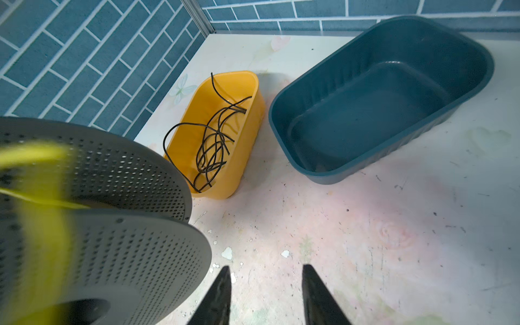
If I poke the grey perforated plastic spool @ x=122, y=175 on its right side, will it slide toward the centre of the photo?
No
Say someone nudges the grey perforated plastic spool straight toward the middle of the picture. Would it slide left or right?
Right
Which half of the photo could be discarded by mistake without losing the part of the blue bin @ x=392, y=84, left or right?
Left
If the picture stays fixed, which way must the frame move to put the blue bin @ x=392, y=84 in the centre, left or right?
Right
